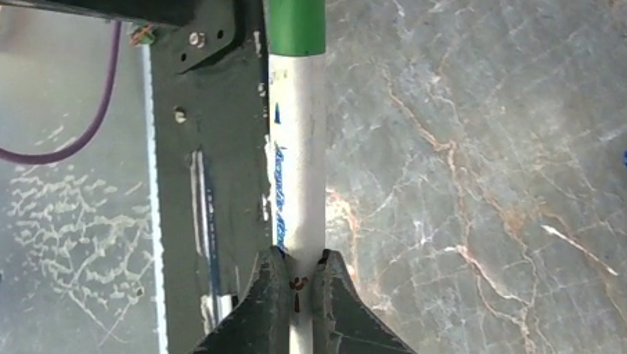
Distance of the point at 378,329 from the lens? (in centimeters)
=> About 9.3 centimeters
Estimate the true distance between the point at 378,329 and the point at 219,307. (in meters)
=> About 0.296 meters
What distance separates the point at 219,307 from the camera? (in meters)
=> About 0.375 meters
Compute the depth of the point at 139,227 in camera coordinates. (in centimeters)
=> About 44.4 centimeters
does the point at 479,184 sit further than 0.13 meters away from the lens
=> Yes
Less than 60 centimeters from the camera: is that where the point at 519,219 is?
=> Yes
